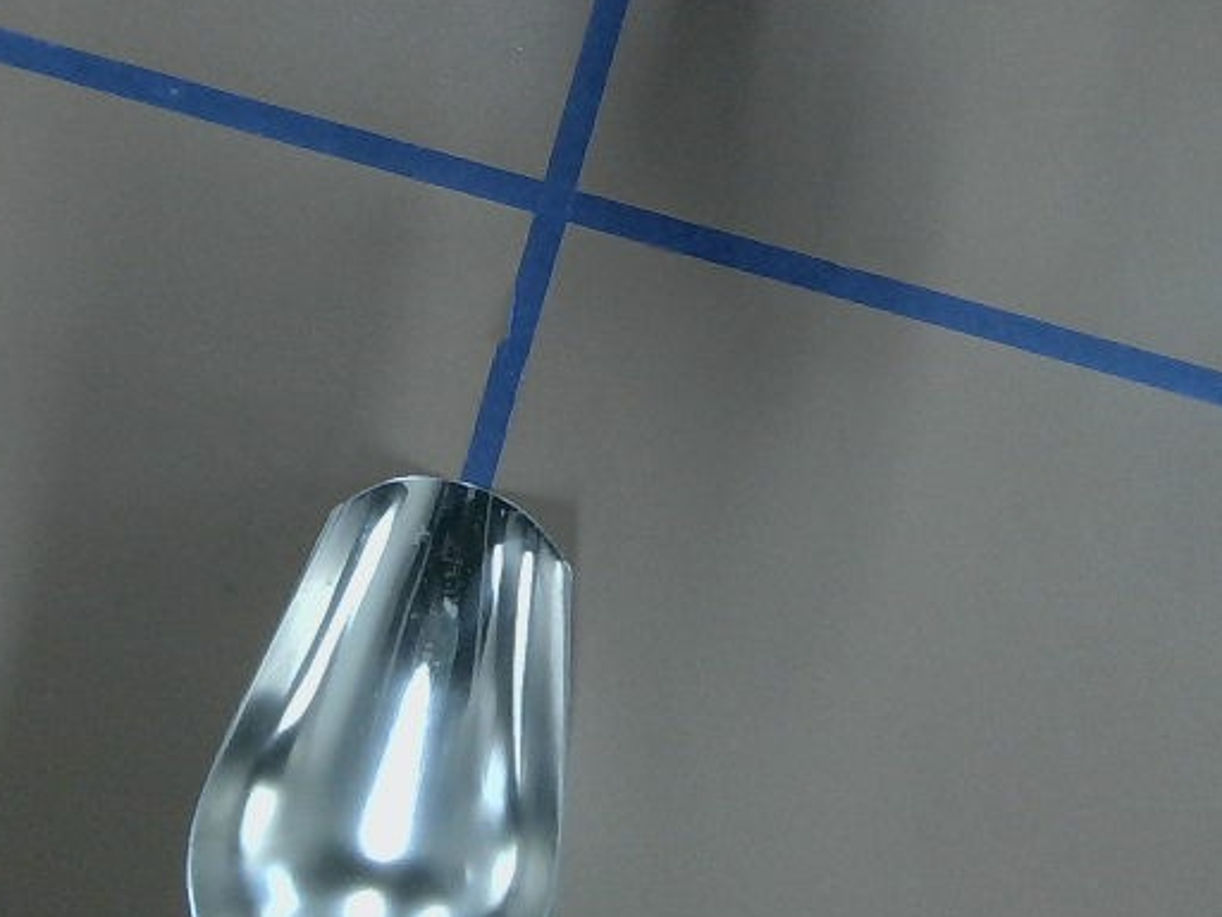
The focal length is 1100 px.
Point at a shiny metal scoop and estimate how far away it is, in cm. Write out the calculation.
Location: (387, 777)
Edges: (239, 709), (563, 719)
Apparent span = √((563 - 239)² + (719 - 709)²) = 324 px
Real span ≈ 9.0 cm
Depth = focal length × real span / apparent span = 1100 × 9.0 / 324 = 30.6 cm
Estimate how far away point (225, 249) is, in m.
0.328
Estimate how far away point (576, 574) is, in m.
0.330
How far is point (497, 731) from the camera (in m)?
0.304
